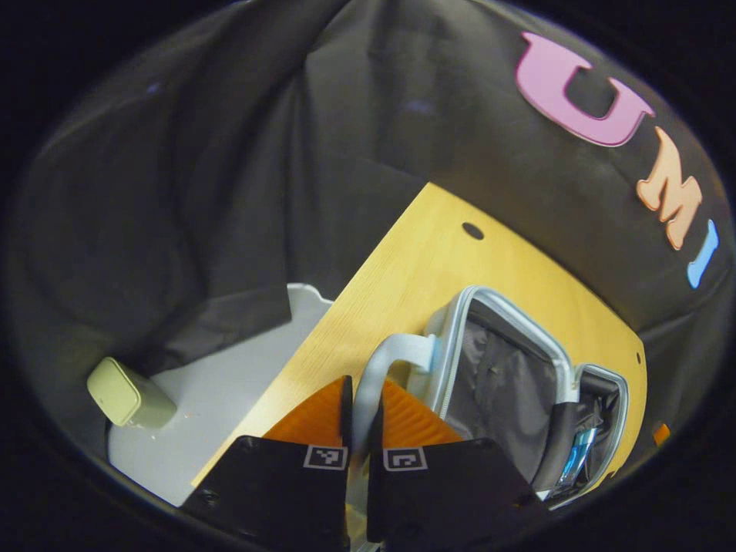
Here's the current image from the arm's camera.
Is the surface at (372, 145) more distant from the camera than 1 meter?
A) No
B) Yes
A
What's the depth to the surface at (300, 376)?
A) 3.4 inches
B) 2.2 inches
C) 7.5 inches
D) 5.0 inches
C
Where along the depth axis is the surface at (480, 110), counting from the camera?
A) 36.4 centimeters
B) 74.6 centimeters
A
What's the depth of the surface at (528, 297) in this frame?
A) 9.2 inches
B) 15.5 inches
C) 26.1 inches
B
